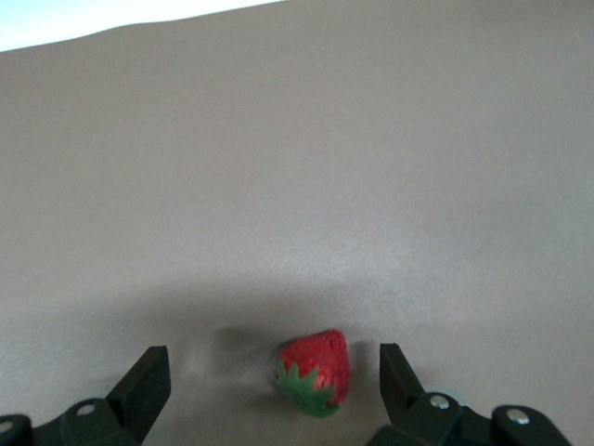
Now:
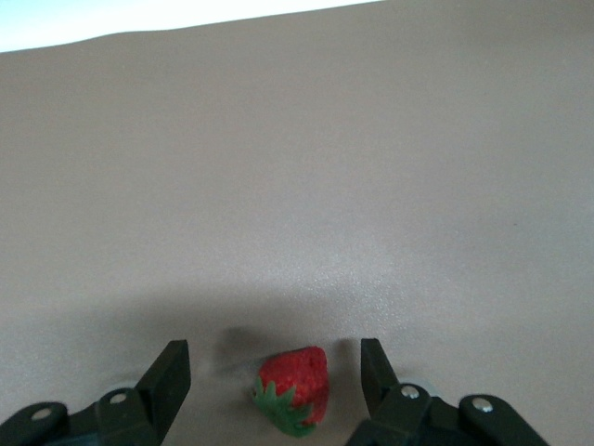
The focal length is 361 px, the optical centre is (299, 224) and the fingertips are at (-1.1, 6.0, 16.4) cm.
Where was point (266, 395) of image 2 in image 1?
[289, 377]
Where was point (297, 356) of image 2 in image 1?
[317, 339]
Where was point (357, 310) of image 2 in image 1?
[374, 293]
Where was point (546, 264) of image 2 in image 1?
[562, 242]
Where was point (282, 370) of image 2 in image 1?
[304, 353]
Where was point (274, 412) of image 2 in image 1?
[297, 393]
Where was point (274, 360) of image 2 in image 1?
[294, 343]
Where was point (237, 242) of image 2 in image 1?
[253, 229]
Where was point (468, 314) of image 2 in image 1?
[485, 294]
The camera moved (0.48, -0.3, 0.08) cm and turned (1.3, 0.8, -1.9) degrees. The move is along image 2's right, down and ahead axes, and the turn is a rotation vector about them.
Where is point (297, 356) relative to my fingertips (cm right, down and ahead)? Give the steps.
Same point in image 1: (317, 339)
Lens distortion: small
With the camera's turn undone = (317, 339) rotated by (-1.3, -0.8, 1.9) degrees = (308, 348)
Shift in x = 308 - 297 = 11 px
Pixels from centre = 308 - 299 = 9 px
Depth = (focal length * move right - pixels from centre * move ahead) / shift = (361 * 0.48 - 9 * 0.08) / 11 = (173.28 - 0.72) / 11 = 172.56 / 11 = 15.7 cm
Right of the camera = (x - centre x) * depth / focal length = (297 - 299) * 15.7 / 361 = -0.1 cm
Down from the camera = (y - centre y) * depth / focal length = (356 - 224) * 15.7 / 361 = 5.7 cm
From the fingertips = (right, down, depth) - fingertips = (-0.1, 5.7, 15.7) - (-1.1, 6.0, 16.4) = (1.0, -0.3, -0.7) cm
Between the fingers? yes
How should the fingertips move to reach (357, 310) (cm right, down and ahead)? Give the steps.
Same point in image 1: (374, 293)
Lens distortion: small
With the camera's turn undone = (374, 293) rotated by (-1.3, -0.8, 1.9) degrees = (367, 304)
Shift in x = 367 - 357 = 10 px
Pixels from centre = 367 - 299 = 68 px
Depth = (focal length * move right - pixels from centre * move ahead) / shift = (361 * 0.48 - 68 * 0.08) / 10 = (173.28 - 5.44) / 10 = 167.84 / 10 = 16.8 cm
Right of the camera = (x - centre x) * depth / focal length = (357 - 299) * 16.8 / 361 = 2.7 cm
Down from the camera = (y - centre y) * depth / focal length = (310 - 224) * 16.8 / 361 = 4.0 cm
From the fingertips = (right, down, depth) - fingertips = (2.7, 4.0, 16.8) - (-1.1, 6.0, 16.4) = (3.8, -2.0, 0.4) cm
Between the fingers? no
